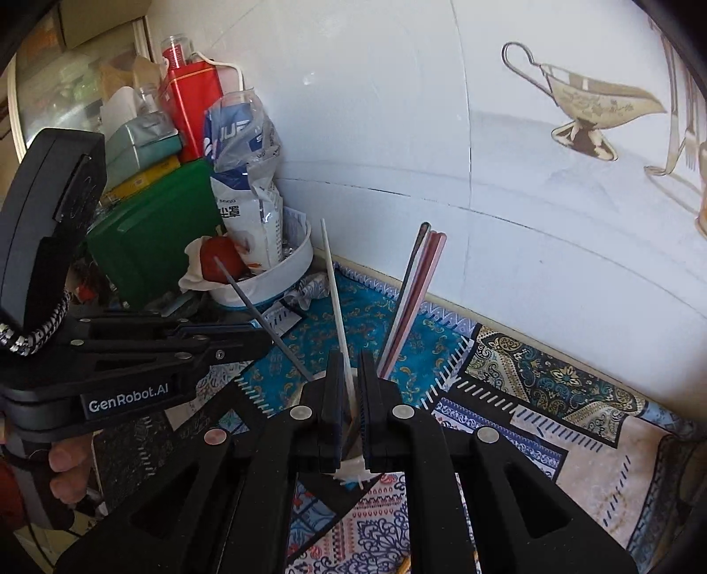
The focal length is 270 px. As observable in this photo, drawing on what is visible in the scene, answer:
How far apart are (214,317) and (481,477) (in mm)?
409

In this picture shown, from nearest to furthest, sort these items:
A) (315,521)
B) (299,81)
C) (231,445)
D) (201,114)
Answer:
(231,445) < (315,521) < (299,81) < (201,114)

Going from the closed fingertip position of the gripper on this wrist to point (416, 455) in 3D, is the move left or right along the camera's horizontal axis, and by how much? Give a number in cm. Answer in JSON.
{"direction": "right", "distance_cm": 1.6}

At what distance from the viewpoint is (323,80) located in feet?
0.78

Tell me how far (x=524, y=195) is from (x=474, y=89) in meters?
0.10

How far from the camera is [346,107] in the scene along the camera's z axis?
24.8 cm

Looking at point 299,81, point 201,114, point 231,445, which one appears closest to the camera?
point 231,445

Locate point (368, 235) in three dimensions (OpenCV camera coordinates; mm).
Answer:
(30, -75, 358)

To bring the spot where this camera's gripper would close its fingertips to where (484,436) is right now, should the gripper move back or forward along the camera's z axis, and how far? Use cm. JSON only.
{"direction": "back", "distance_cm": 6.6}

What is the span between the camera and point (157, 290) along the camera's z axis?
410 mm

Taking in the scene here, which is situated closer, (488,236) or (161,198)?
(488,236)

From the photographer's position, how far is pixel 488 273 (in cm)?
25.7

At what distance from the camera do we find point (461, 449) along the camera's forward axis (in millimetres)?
64

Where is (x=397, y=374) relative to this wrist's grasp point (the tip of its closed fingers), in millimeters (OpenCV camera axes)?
(61, 62, 182)

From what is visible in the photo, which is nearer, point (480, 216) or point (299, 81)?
point (480, 216)

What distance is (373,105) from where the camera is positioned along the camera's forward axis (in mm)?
226

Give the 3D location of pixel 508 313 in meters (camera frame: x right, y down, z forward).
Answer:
(0.180, 0.024, 0.263)

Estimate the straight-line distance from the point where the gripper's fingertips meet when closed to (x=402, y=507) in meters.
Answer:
0.19

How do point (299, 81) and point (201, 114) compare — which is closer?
point (299, 81)

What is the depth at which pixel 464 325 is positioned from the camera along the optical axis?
285 mm

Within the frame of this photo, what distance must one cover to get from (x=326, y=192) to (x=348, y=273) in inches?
4.81

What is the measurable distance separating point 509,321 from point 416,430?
259 mm

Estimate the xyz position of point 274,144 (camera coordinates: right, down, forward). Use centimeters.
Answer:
(-8.6, -17.9, 29.0)

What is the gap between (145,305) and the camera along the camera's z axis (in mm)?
401

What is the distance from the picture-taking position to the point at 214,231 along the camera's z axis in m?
0.45

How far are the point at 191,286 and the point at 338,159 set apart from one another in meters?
0.26

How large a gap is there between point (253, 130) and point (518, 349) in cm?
38.4
